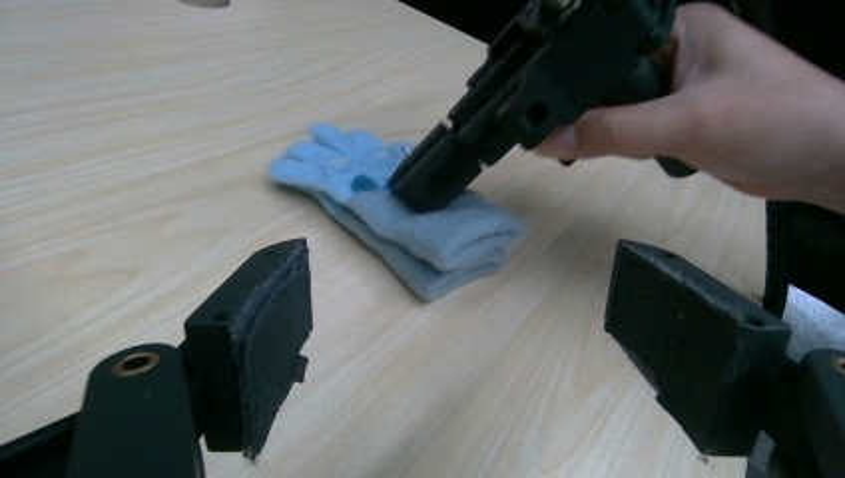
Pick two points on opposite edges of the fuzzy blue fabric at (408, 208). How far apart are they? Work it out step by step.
Actual size ≈ 13.3 cm
Edges: (310, 131), (490, 274)
Size in the image = √((490 - 310)² + (274 - 131)²) = 230 px
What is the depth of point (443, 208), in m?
0.204
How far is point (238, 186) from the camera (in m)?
0.227
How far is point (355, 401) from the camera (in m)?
0.158
